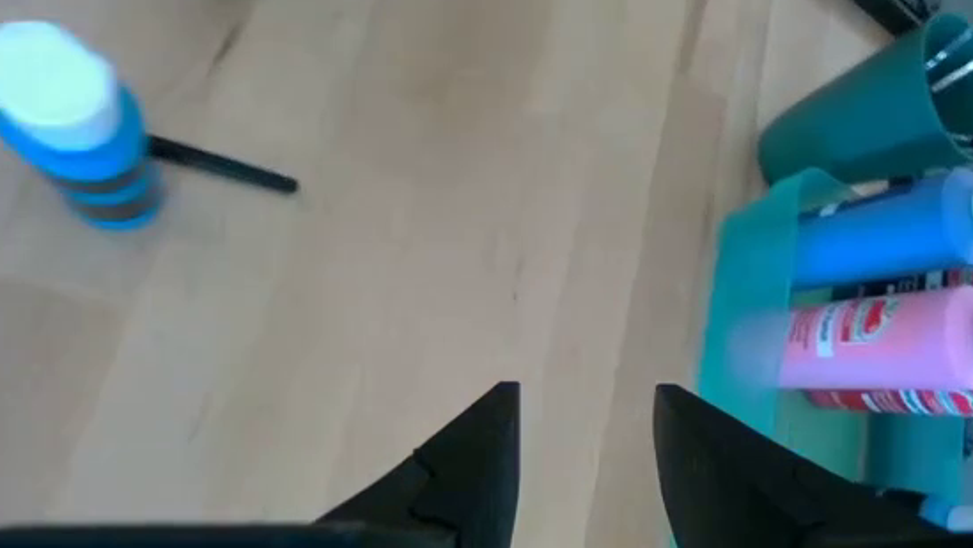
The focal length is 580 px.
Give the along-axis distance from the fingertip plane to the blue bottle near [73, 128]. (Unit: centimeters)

5.9 cm.

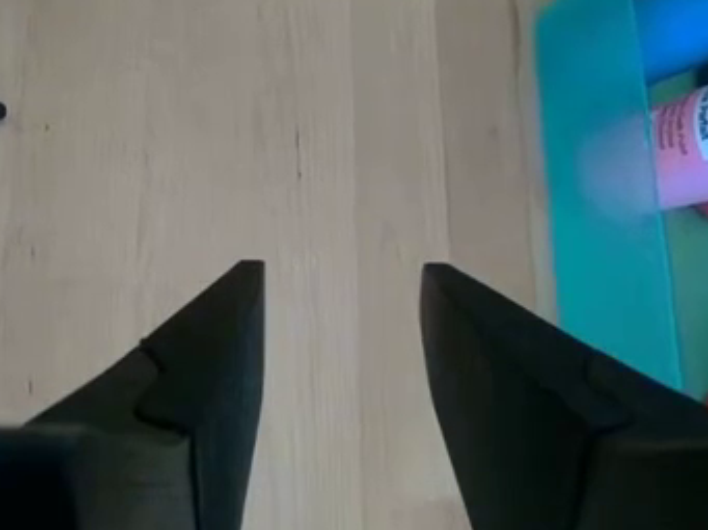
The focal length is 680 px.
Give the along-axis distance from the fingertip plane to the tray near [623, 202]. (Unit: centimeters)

16.9 cm.

